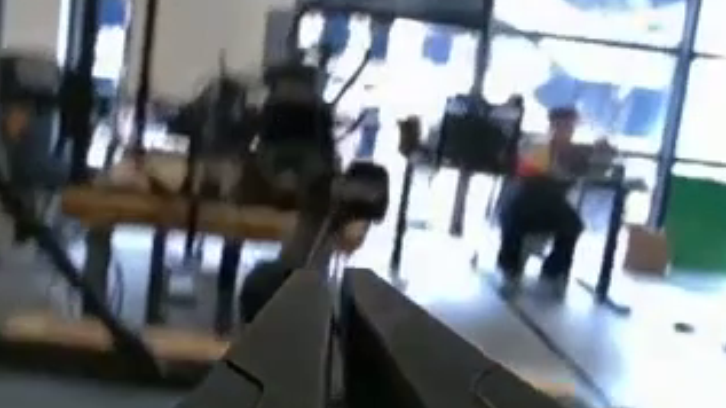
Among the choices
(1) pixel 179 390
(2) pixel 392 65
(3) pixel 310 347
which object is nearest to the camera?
(3) pixel 310 347

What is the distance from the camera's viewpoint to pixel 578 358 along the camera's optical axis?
375.8 centimetres

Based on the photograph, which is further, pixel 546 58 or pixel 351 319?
pixel 546 58

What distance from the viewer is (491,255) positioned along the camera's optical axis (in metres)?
4.933

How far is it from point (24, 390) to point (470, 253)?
4282mm

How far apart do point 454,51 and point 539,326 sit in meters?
1.913

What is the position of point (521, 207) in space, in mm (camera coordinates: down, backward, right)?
(19, -4833, 974)

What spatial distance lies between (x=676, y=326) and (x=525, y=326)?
0.952 m

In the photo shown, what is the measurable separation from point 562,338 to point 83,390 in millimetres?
3502

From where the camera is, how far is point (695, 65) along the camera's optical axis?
511.0 cm

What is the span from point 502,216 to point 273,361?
4869 mm

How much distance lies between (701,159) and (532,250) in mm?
1336

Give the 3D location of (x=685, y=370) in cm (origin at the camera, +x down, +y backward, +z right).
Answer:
(79.1, -376.0, 152.6)

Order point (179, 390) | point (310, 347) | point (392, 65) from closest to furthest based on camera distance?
point (310, 347) → point (179, 390) → point (392, 65)

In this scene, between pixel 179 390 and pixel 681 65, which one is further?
pixel 681 65

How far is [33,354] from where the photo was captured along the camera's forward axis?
0.860m

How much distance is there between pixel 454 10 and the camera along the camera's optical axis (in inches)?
196.27

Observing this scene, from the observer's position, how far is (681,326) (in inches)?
174.29

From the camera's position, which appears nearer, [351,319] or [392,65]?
[351,319]

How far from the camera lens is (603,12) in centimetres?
505.9

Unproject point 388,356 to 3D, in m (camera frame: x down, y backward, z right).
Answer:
(0.016, -0.078, 0.002)

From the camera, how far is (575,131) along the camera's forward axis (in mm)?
5088

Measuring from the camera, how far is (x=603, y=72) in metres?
5.119
